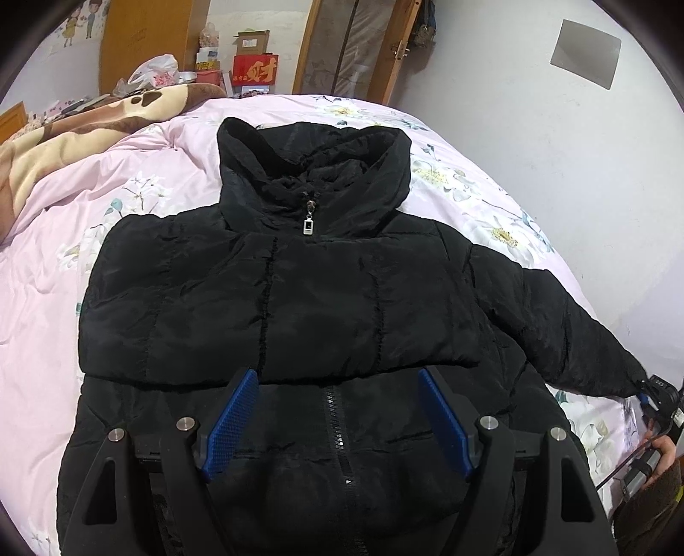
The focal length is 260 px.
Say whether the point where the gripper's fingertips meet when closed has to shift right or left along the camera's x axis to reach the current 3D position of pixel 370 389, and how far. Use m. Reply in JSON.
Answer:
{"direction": "right", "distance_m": 0.025}

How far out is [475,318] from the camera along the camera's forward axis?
0.865 ft

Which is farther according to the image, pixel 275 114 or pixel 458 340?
pixel 275 114

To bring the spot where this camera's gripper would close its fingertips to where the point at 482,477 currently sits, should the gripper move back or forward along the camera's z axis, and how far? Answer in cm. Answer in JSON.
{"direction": "back", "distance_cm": 8.2}

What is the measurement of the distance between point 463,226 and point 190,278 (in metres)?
0.41

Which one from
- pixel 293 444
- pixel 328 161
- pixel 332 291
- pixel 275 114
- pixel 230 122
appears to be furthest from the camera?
pixel 275 114

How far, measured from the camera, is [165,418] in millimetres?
148

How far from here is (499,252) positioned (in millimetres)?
375

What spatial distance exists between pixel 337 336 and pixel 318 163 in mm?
313

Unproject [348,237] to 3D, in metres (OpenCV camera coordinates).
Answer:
(0.010, -0.072, 0.304)

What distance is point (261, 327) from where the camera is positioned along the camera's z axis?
0.19 m

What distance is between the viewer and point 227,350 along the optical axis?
0.591 ft

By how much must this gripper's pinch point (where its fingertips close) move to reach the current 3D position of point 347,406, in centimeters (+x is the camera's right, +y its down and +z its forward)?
(0.6, 4.8, 6.0)

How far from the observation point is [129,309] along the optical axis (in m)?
0.18

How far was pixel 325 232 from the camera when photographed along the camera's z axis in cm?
30.5

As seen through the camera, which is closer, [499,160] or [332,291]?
[332,291]

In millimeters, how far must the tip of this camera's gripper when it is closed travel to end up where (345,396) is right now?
78

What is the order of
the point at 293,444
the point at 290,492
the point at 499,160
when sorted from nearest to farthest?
the point at 290,492 → the point at 293,444 → the point at 499,160

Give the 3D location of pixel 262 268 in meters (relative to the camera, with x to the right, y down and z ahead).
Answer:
(-0.067, -0.027, 0.221)

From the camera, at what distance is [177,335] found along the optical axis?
7.07 inches

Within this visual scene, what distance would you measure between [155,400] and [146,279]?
109 millimetres

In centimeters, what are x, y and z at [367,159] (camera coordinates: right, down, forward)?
(4.3, -22.1, 37.5)

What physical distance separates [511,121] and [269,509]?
1709 millimetres

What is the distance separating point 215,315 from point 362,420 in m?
0.14

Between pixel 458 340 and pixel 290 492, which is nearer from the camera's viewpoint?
pixel 290 492

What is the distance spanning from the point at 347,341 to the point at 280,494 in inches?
5.07

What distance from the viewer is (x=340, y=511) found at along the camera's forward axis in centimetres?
13.6
